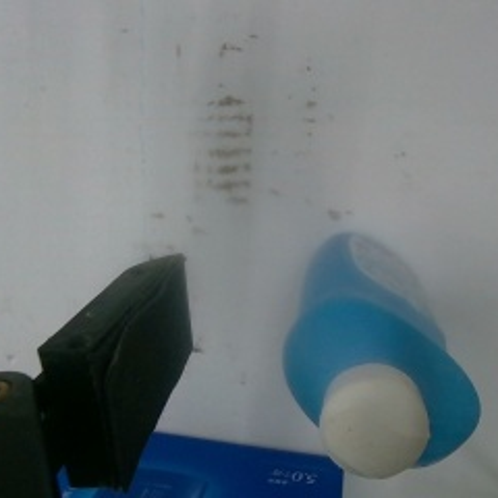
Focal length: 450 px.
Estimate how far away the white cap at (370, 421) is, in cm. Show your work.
Physical span ≈ 3.2 cm
Opposite edges: (322, 438), (425, 404)
Span in pixels = √((425 - 322)² + (438 - 404)²) = 108 px
Depth = focal length × physical span / span in pixels = 450 × 3.2 / 108 = 13.3 cm
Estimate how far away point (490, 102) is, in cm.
28.9
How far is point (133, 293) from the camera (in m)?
0.080
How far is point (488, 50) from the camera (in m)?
0.283
